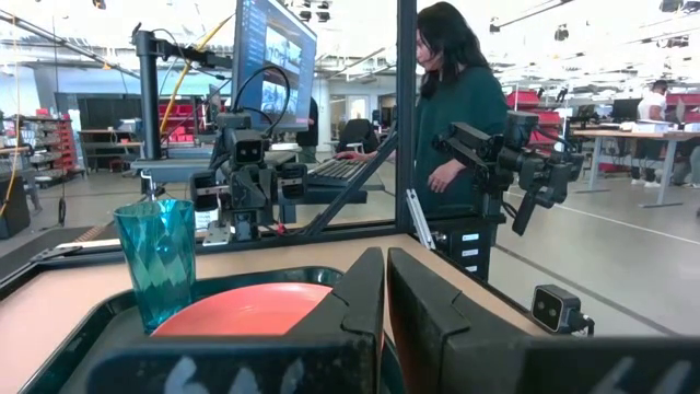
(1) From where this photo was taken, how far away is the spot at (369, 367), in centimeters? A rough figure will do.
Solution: roughly 4 cm
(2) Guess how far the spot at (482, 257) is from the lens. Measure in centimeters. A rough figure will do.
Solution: roughly 105 cm
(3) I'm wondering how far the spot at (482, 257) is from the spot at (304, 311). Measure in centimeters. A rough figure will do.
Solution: roughly 74 cm
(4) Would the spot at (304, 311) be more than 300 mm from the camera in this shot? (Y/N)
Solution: Y
